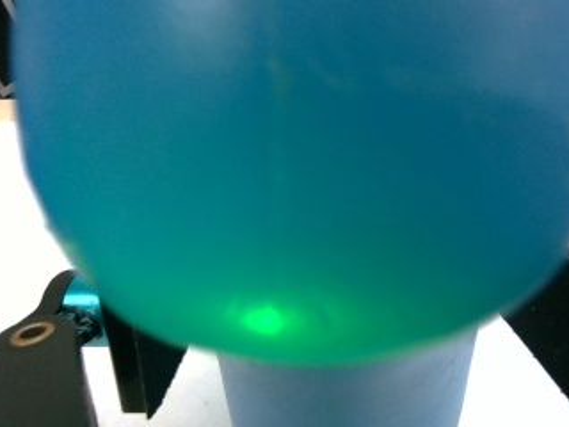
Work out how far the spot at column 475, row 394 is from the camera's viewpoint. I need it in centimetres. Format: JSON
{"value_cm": 14.9}
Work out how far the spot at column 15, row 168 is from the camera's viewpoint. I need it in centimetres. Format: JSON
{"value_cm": 32.5}
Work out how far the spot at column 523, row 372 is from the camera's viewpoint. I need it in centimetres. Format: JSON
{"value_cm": 15.2}
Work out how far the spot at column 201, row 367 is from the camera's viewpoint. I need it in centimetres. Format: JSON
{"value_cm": 17.4}
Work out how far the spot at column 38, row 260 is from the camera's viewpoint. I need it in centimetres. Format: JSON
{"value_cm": 24.0}
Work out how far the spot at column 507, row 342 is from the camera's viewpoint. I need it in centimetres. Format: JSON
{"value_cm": 16.2}
